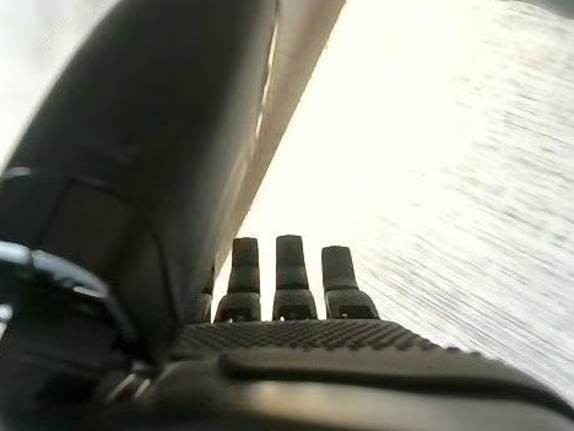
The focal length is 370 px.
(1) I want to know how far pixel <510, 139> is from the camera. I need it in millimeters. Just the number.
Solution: 534
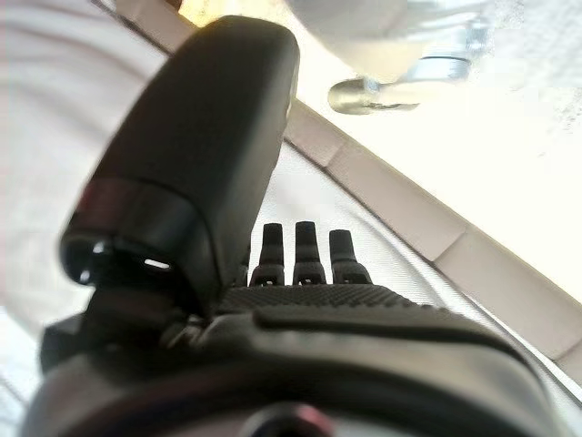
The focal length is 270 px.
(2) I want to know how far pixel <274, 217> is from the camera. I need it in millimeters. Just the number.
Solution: 385
